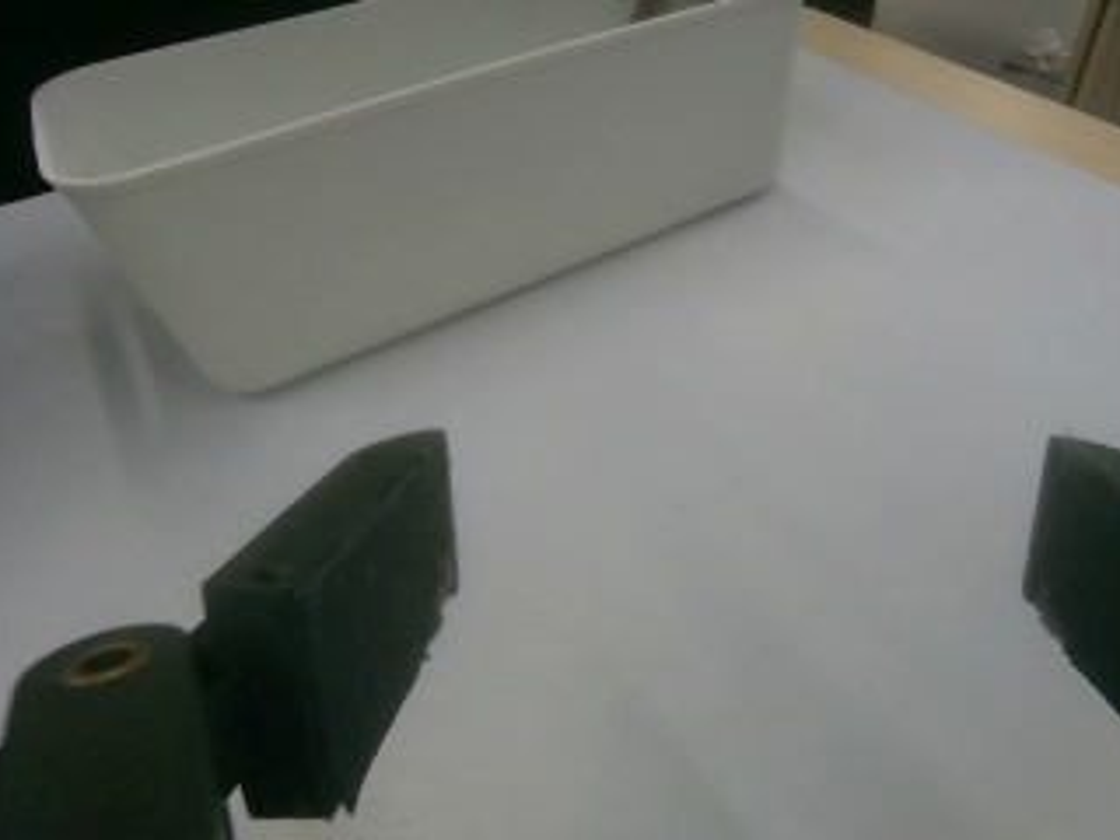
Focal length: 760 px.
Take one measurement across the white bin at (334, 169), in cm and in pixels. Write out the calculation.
Real size: about 25.8 cm
Edges: (101, 244), (786, 83)
Size in pixels = sqrt((786 - 101)^2 + (244 - 83)^2) = 704 px
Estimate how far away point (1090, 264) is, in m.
0.314
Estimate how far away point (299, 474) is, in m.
0.258
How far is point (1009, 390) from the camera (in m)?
0.267
